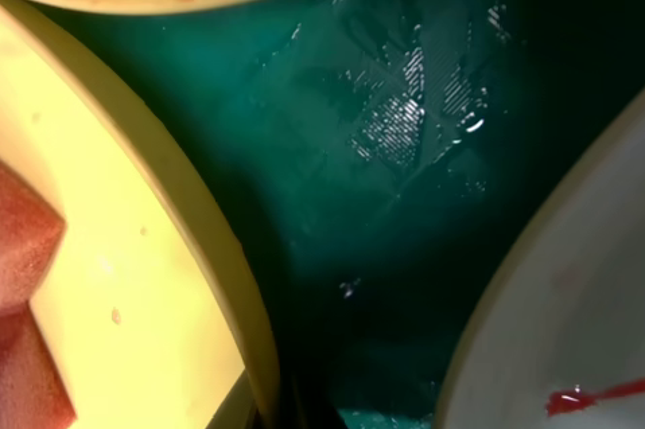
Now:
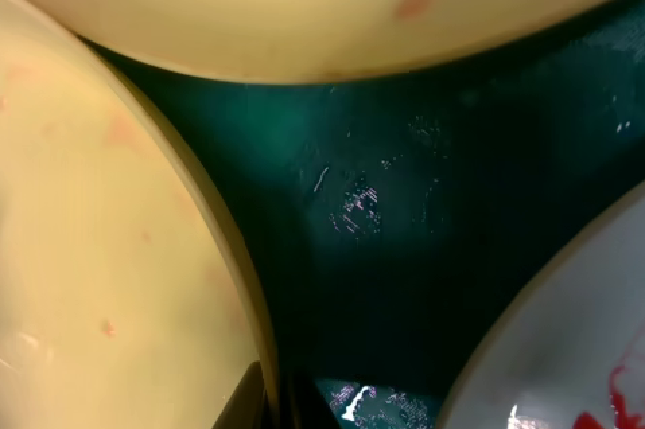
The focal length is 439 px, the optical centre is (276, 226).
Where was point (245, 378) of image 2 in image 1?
on the gripper
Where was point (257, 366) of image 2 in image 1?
on the gripper
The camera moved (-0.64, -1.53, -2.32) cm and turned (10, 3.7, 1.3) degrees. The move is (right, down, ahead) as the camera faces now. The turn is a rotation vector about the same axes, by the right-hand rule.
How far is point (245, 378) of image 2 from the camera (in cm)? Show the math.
Same point in image 1: it moves with the camera, so can't triangulate
Depth by eye ≈ 8.3 cm
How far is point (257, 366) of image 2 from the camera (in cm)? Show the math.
Same point in image 1: it moves with the camera, so can't triangulate
Depth by eye ≈ 8.8 cm
